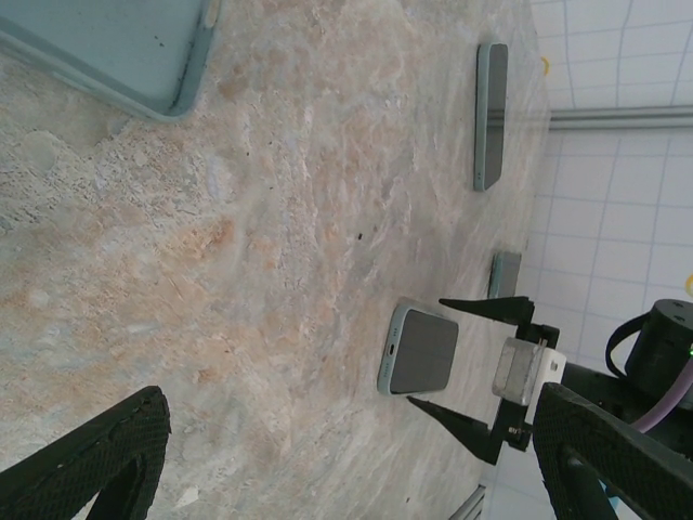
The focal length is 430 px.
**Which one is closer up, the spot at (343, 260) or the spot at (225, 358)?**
spot at (225, 358)

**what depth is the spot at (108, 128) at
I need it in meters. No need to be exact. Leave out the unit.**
0.14

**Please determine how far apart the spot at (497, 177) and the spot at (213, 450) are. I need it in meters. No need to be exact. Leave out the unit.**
0.43

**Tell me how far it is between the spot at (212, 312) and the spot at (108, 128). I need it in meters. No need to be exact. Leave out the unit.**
0.08

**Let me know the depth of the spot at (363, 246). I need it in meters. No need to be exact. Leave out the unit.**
0.28

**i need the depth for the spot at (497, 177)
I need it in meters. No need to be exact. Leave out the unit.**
0.50

